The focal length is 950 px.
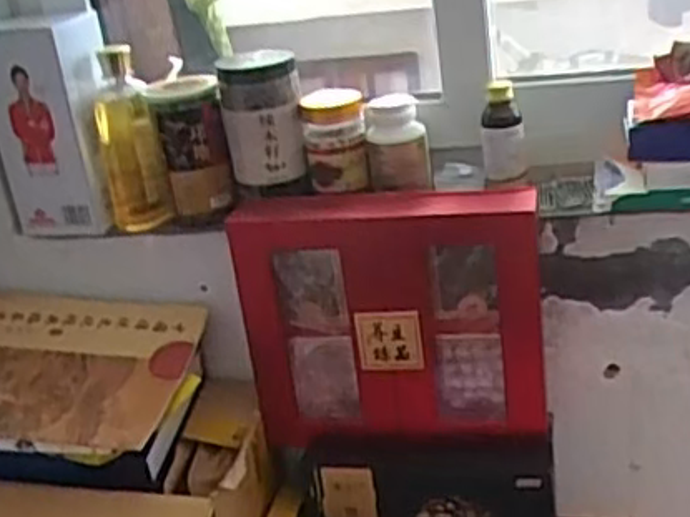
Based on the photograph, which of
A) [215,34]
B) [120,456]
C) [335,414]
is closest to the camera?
[120,456]

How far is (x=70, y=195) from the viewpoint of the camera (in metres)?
1.104

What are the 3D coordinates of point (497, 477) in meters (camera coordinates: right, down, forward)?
(0.176, 0.253, 1.086)

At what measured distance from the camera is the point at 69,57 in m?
1.089

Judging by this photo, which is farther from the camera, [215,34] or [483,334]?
[215,34]

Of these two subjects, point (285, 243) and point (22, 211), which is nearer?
point (285, 243)

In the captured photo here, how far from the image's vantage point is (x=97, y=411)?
99.8 cm

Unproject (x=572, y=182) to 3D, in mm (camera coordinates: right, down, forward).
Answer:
(262, -88, 1076)

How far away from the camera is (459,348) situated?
103.0 cm

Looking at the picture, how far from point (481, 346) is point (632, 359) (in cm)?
17.6

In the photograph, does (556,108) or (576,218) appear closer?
(576,218)

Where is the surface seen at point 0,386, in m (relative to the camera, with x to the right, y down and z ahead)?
(-0.366, 0.136, 1.039)

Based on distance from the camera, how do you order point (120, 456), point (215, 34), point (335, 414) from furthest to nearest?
point (215, 34) > point (335, 414) > point (120, 456)

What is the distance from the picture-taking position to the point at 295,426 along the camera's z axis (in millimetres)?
1096

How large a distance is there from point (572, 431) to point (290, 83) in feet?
1.688

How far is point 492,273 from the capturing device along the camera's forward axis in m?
0.982

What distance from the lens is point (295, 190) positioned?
3.491 feet

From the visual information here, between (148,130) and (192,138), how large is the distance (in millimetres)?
53

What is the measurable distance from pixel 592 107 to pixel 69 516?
74.2 centimetres

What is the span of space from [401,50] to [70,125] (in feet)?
5.038

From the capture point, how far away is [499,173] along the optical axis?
1.042 meters

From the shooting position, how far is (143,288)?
45.14 inches

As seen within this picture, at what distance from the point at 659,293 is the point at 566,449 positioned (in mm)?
227
